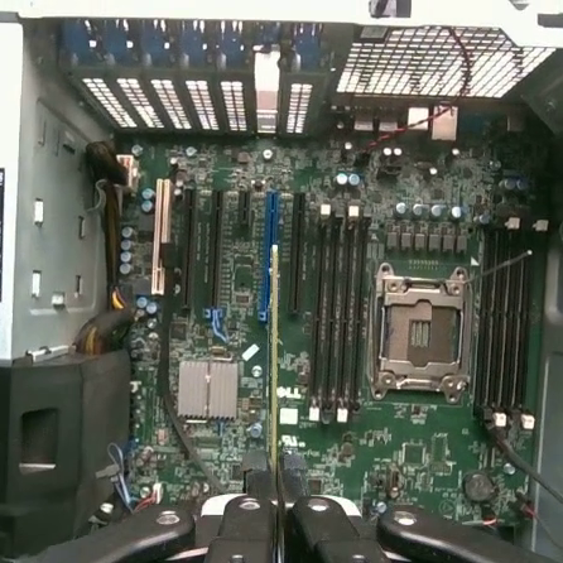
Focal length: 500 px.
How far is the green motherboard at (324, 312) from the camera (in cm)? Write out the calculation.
Real span ~ 30.4 cm
Endpoints: (137, 303), (540, 324)
Apparent span = sqrt((540 - 137)**2 + (324 - 303)**2) = 404 px
Distance from the camera = focal length * real span / apparent span = 500 * 30.4 / 404 = 37.6 cm
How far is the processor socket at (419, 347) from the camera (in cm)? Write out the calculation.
Real span ~ 8.3 cm
Endpoints: (417, 389), (423, 278)
Apparent span = sqrt((423 - 417)**2 + (389 - 278)**2) = 111 px
Distance from the camera = focal length * real span / apparent span = 500 * 8.3 / 111 = 37.4 cm
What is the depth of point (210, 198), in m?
0.38
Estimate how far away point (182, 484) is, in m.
0.39
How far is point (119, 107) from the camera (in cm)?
32.9
